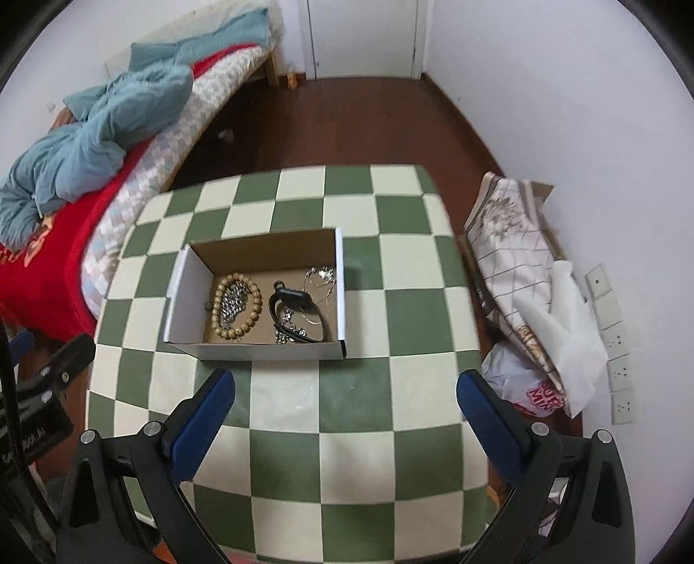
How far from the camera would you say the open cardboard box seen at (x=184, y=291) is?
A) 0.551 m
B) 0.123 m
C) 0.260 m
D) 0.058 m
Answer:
C) 0.260 m
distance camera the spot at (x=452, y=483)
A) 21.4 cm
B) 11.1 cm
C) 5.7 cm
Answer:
A) 21.4 cm
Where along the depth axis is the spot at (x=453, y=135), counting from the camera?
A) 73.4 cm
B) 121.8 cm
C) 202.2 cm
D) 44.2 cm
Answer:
B) 121.8 cm
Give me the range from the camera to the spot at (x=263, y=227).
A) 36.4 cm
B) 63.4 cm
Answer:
A) 36.4 cm
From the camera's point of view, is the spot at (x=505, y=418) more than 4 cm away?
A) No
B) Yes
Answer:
B) Yes
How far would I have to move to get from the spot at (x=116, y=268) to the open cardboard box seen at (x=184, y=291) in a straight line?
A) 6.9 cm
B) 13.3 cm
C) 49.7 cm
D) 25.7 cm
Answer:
D) 25.7 cm
